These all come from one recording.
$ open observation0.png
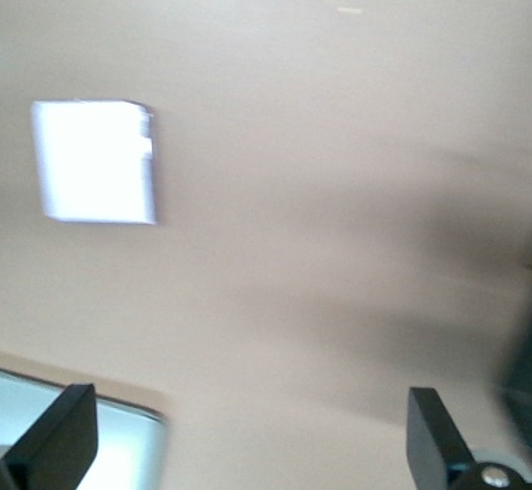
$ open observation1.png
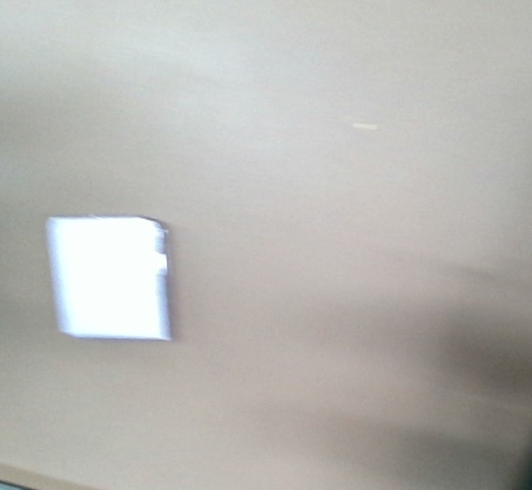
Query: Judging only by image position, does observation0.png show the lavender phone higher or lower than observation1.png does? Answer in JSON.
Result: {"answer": "higher"}
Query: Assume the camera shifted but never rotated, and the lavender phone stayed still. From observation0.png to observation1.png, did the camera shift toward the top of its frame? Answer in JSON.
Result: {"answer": "yes"}
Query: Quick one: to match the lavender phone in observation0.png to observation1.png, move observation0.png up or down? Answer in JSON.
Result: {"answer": "down"}
